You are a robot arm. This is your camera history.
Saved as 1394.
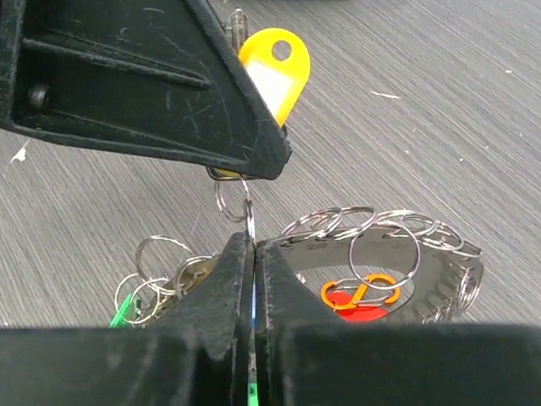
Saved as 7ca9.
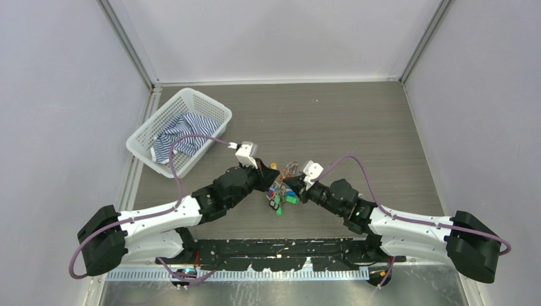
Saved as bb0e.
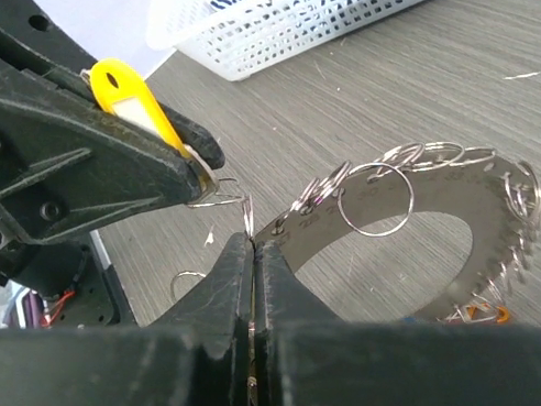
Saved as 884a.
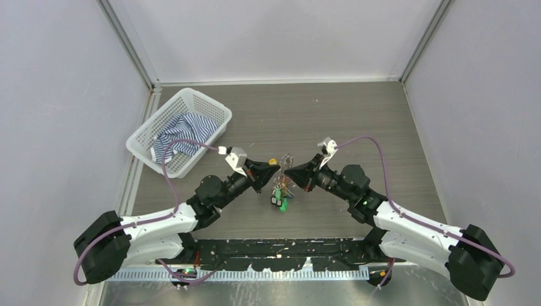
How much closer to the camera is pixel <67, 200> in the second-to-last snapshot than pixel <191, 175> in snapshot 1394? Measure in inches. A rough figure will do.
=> 7
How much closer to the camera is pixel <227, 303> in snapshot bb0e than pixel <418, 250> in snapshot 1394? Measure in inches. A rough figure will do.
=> 3
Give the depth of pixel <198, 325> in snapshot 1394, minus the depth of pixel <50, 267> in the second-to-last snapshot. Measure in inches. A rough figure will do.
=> -15
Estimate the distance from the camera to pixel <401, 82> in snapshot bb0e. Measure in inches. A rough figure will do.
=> 17
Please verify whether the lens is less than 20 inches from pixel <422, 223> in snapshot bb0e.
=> Yes.
